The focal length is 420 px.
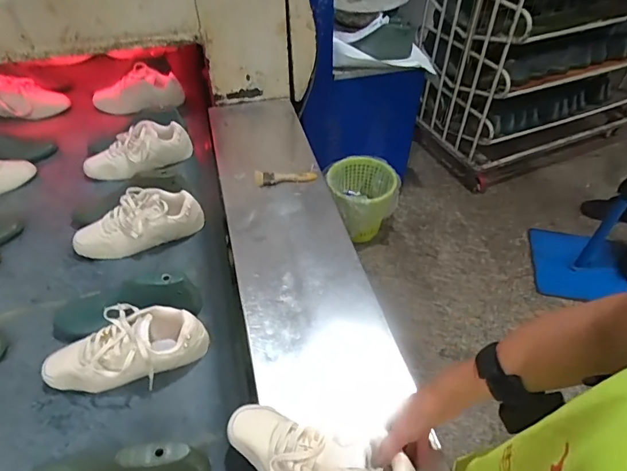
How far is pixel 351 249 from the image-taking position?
32.43 inches

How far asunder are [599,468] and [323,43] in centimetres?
134.6

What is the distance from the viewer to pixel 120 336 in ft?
2.185

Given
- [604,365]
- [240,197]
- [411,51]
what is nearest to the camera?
[604,365]

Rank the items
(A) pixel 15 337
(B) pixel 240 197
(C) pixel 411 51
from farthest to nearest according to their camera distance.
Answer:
(C) pixel 411 51 > (B) pixel 240 197 > (A) pixel 15 337

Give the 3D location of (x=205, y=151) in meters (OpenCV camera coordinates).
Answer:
(-0.307, -0.236, 1.200)

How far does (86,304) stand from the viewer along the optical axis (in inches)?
31.25

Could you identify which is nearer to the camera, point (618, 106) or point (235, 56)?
point (235, 56)

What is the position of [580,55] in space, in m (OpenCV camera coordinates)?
(0.999, -0.672, 1.586)

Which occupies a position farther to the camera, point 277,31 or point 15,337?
point 277,31

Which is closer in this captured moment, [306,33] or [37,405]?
[37,405]

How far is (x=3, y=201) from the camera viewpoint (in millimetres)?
979

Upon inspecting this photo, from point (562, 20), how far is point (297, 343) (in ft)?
4.765

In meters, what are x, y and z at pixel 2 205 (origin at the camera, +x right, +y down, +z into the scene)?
(-0.709, -0.068, 0.966)

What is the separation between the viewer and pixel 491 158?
1.849 m

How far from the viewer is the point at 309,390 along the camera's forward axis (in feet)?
2.289

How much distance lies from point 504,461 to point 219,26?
107.0cm

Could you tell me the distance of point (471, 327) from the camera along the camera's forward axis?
1.502 metres

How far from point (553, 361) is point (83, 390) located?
67.5 centimetres

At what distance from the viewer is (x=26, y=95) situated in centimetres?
121.2

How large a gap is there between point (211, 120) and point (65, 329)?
2.216 ft

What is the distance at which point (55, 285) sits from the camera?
0.822 m

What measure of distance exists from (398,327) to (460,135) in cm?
90.1
